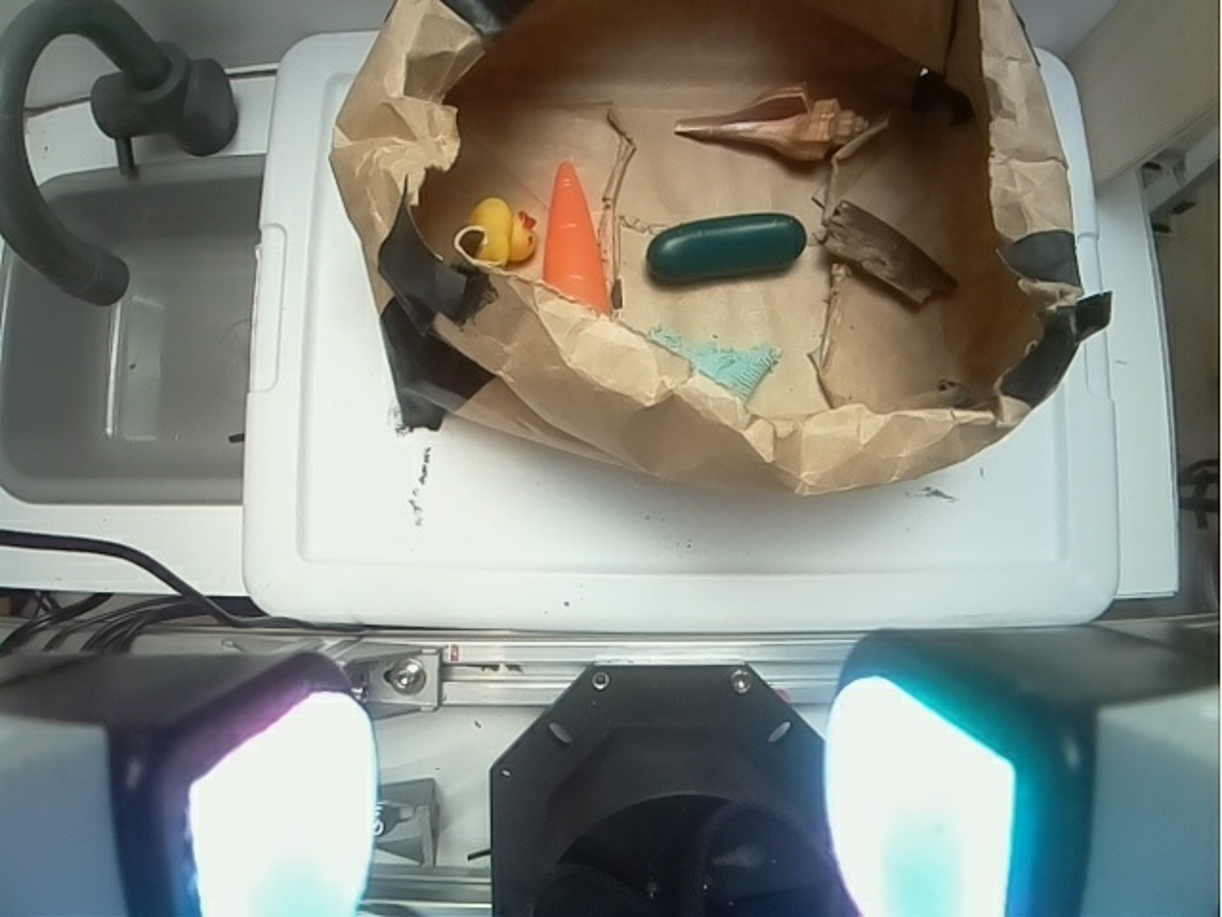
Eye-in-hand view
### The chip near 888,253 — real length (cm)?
around 6.7 cm

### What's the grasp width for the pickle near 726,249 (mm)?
It's about 29 mm across.

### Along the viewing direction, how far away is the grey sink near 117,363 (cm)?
I'd estimate 31.1 cm.

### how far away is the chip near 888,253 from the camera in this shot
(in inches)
Maybe 11.0 in.

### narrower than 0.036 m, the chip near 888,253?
yes

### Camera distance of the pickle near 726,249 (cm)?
Maybe 28.2 cm.

